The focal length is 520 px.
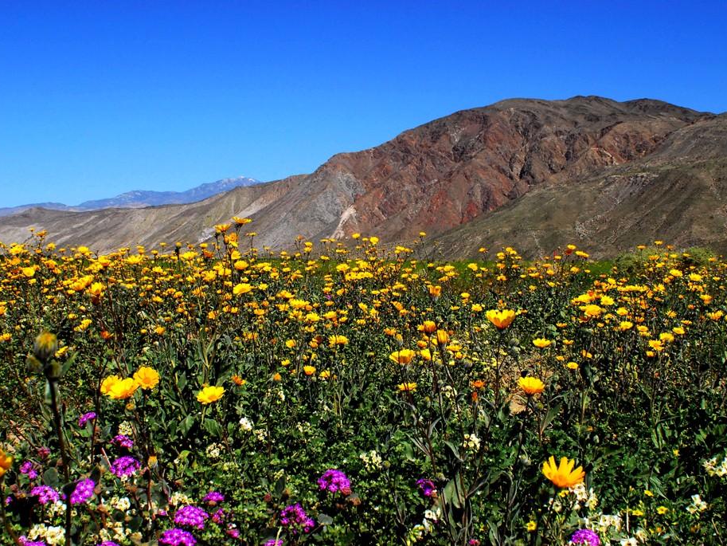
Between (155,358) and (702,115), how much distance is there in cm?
6428

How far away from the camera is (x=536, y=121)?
55573 mm

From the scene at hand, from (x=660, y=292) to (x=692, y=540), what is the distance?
16.8 feet

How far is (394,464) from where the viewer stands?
3.25 metres

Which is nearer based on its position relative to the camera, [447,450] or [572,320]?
[447,450]

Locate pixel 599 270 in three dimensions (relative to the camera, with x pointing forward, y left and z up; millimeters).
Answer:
(12712, -5647, 57)

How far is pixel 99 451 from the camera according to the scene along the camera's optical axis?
3.58 meters

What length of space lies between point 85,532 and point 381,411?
255cm

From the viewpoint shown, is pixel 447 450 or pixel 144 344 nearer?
pixel 447 450

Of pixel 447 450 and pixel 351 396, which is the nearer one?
pixel 447 450

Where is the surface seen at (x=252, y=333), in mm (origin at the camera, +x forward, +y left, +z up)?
(5214, 1118, -606)

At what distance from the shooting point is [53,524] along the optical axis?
264 centimetres

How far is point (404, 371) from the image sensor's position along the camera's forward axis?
9.94 ft

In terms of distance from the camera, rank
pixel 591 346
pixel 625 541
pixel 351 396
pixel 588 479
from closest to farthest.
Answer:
pixel 625 541
pixel 588 479
pixel 351 396
pixel 591 346

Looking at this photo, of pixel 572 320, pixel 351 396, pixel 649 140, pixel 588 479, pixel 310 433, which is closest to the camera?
pixel 588 479

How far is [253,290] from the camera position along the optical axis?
6.85 m

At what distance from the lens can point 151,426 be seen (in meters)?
3.59

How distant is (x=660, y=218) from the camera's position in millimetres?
29344

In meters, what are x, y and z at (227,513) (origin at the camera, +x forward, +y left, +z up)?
(2.60, 0.68, -1.20)

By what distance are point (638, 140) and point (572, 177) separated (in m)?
7.28

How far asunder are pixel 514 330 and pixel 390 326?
8.44 feet

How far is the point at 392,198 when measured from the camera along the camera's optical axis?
183ft

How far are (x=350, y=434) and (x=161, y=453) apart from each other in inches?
50.7
